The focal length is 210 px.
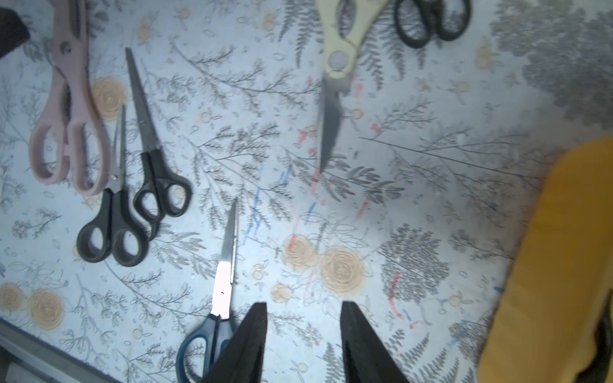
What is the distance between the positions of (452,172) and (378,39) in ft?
0.40

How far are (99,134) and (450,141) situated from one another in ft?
1.01

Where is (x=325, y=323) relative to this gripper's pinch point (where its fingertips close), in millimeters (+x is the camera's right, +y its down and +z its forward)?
(19, 58, 95)

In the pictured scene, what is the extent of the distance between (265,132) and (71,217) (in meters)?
0.20

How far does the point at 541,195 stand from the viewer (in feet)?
0.57

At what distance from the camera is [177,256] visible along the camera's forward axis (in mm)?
200

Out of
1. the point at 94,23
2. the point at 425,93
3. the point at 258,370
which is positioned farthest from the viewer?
the point at 94,23

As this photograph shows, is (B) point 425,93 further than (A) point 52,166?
No

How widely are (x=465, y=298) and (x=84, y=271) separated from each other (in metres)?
0.35

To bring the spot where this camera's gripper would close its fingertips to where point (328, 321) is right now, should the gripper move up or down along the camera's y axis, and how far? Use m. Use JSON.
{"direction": "down", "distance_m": 0.057}

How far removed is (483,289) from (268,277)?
183 mm

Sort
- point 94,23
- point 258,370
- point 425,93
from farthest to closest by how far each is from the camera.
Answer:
point 94,23 → point 425,93 → point 258,370

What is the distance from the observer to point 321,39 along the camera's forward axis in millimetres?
185

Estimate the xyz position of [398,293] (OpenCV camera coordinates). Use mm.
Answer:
(82, 82, 184)

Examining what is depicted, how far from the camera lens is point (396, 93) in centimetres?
18.1

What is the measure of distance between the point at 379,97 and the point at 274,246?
151mm

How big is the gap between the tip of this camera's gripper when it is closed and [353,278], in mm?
104

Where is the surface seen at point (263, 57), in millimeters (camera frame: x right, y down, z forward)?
(-35, -110, 189)

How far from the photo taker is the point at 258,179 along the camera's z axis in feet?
0.63

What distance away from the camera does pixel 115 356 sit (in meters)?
0.21

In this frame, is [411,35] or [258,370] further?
[411,35]

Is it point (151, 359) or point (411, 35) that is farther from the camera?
point (151, 359)

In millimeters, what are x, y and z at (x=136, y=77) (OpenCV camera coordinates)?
(-153, -97, 196)

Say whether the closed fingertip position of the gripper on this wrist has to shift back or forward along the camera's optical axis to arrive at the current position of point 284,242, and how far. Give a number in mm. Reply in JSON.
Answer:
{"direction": "forward", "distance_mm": 96}

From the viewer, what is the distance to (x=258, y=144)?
0.628 ft

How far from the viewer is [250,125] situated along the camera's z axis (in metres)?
0.19

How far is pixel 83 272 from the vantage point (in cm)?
20.7
